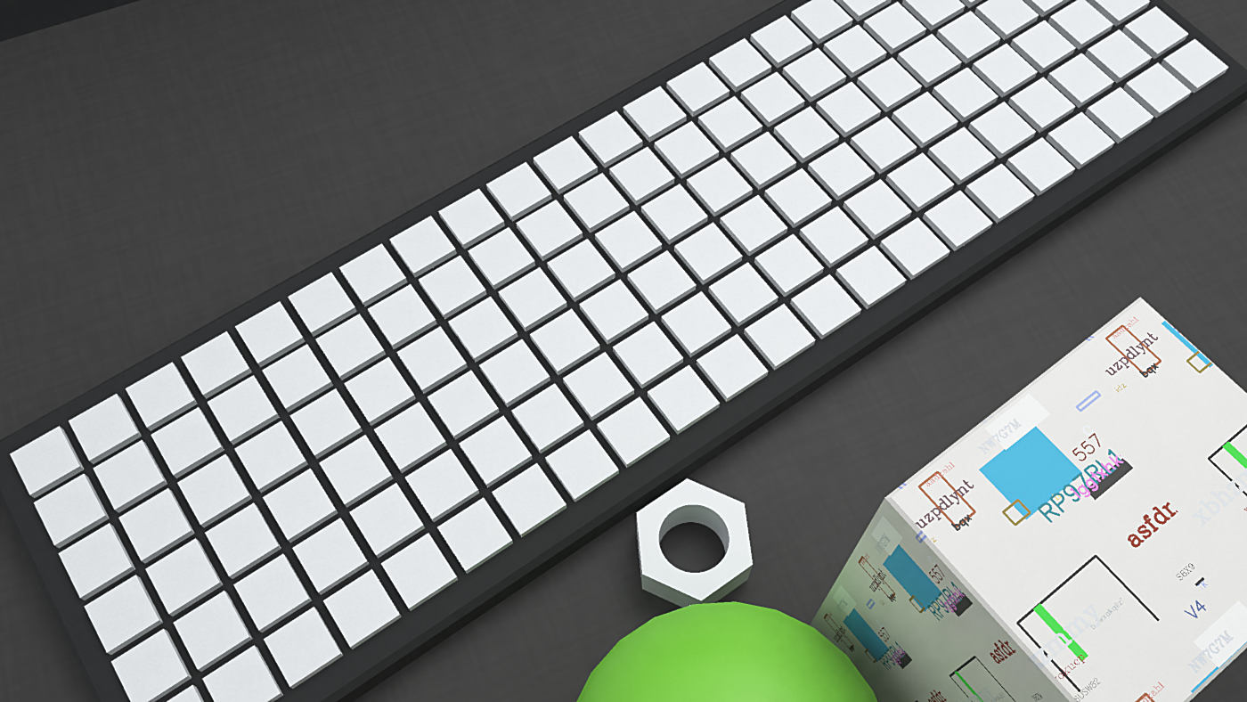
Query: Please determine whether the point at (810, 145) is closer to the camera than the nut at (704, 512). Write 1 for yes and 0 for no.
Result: 0
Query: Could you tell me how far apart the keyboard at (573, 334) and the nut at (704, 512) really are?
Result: 0.070 m.
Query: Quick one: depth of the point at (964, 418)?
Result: 0.369 m.
